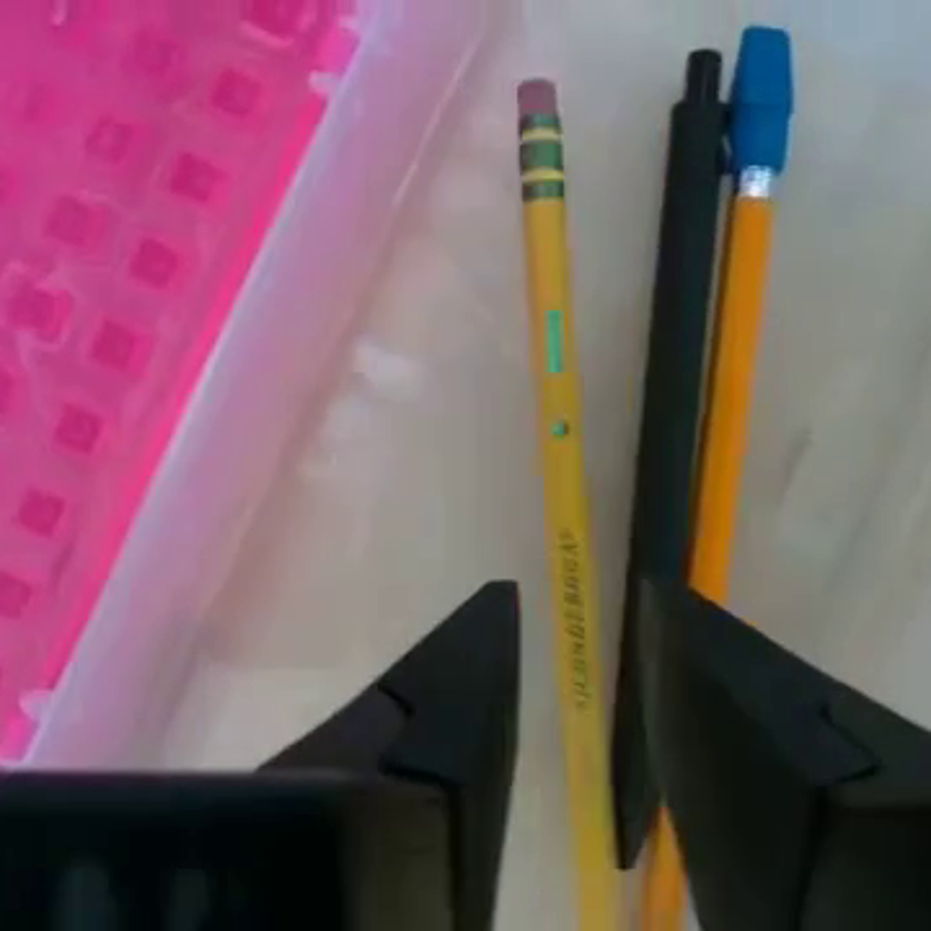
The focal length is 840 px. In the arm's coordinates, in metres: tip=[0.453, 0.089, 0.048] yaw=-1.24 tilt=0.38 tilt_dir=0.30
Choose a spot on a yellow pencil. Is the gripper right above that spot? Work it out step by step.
Yellow pencil: pixel (554, 389)
Going straight down, the gripper lands at: (566, 592)
Gap right in the picture: about -0.002 m
Gap up in the picture: about 0.034 m
Picture right, in the arm's axes = (cos(yaw), sin(yaw)) = (cos(-1.24), sin(-1.24)) = (0.325, -0.946)
Picture up, in the arm's axes = (-sin(yaw), cos(yaw)) = (0.946, 0.325)
Move = gap right * picture right + gap up * picture up = -0.002 * (0.325, -0.946) + 0.034 * (0.946, 0.325) = (0.032, 0.013) m
Target = tip + move = (0.453, 0.089) + (0.032, 0.013) = (0.485, 0.102) m
Length of the move = sqrt(0.032^2 + 0.013^2) = 0.035 m
Lined up (within 0.02 m)? 0.035 >= 0.02, so no
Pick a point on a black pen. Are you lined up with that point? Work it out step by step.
Black pen: pixel (681, 337)
Going straight down, the gripper lands at: (566, 592)
Gap right in the picture: about 0.020 m
Gap up in the picture: about 0.043 m
Picture right, in the arm's axes = (cos(yaw), sin(yaw)) = (cos(-1.24), sin(-1.24)) = (0.325, -0.946)
Picture up, in the arm's axes = (-sin(yaw), cos(yaw)) = (0.946, 0.325)
Move = gap right * picture right + gap up * picture up = 0.020 * (0.325, -0.946) + 0.043 * (0.946, 0.325) = (0.047, -0.005) m
Target = tip + move = (0.453, 0.089) + (0.047, -0.005) = (0.500, 0.084) m
Length of the move = sqrt(0.047^2 + (-0.005)^2) = 0.047 m
Lined up (within 0.02 m)? 0.047 >= 0.02, so no
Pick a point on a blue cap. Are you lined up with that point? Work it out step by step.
Blue cap: pixel (761, 104)
Going straight down, the gripper lands at: (566, 592)
Gap right in the picture: about 0.034 m
Gap up in the picture: about 0.083 m
Picture right, in the arm's axes = (cos(yaw), sin(yaw)) = (cos(-1.24), sin(-1.24)) = (0.325, -0.946)
Picture up, in the arm's axes = (-sin(yaw), cos(yaw)) = (0.946, 0.325)
Move = gap right * picture right + gap up * picture up = 0.034 * (0.325, -0.946) + 0.083 * (0.946, 0.325) = (0.090, -0.005) m
Target = tip + move = (0.453, 0.089) + (0.090, -0.005) = (0.543, 0.084) m
Length of the move = sqrt(0.090^2 + (-0.005)^2) = 0.090 m
Lined up (within 0.02 m)? 0.090 >= 0.02, so no
